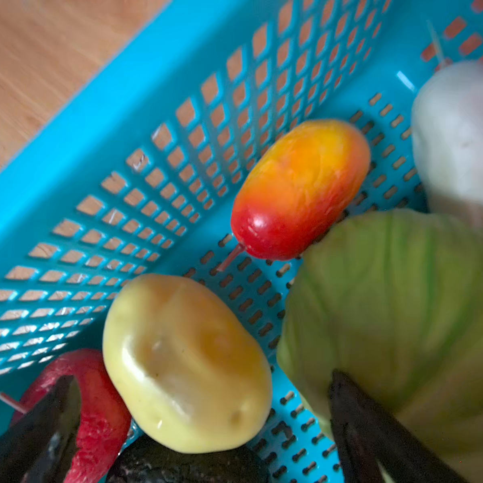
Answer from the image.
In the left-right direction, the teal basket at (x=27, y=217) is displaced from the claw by 0.048 m to the left.
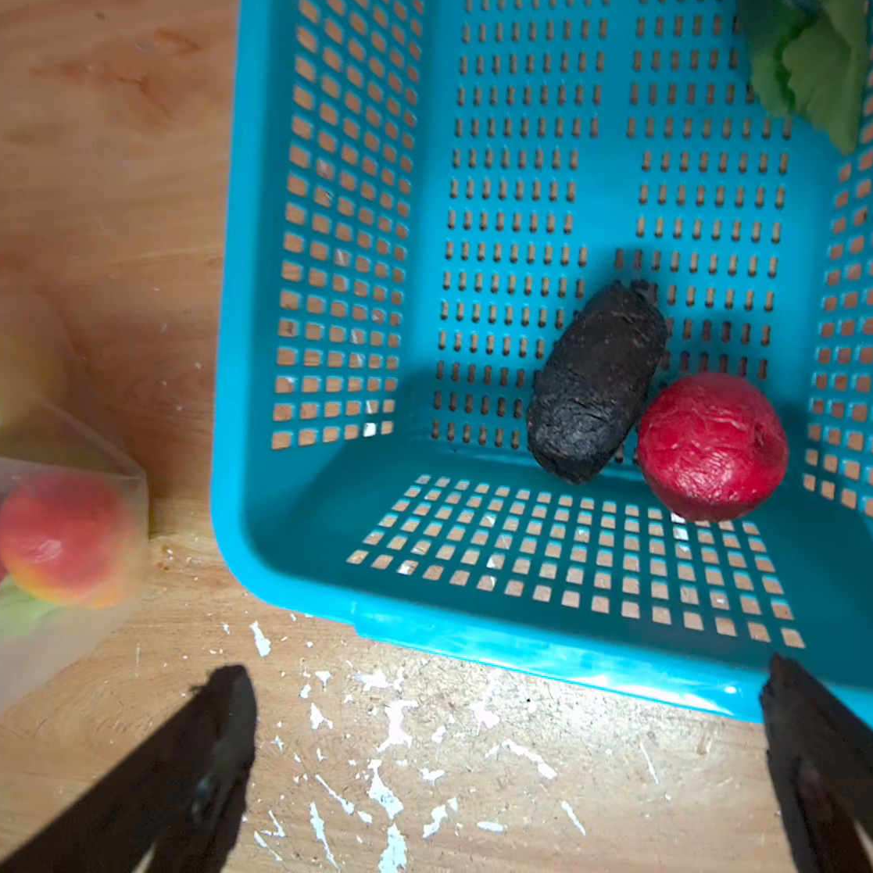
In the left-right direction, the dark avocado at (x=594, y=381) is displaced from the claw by 0.038 m to the right.
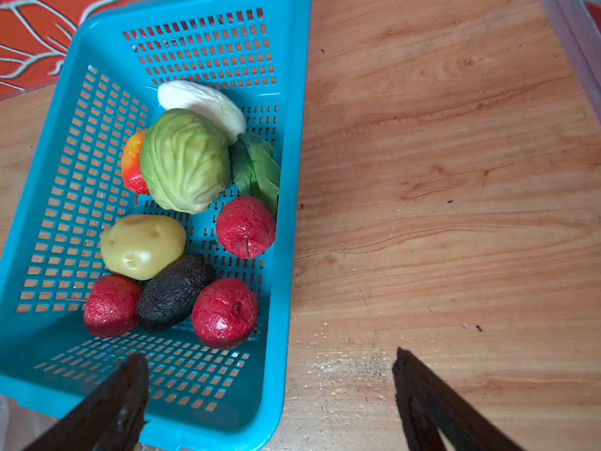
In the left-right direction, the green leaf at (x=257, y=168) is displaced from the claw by 0.012 m to the left.
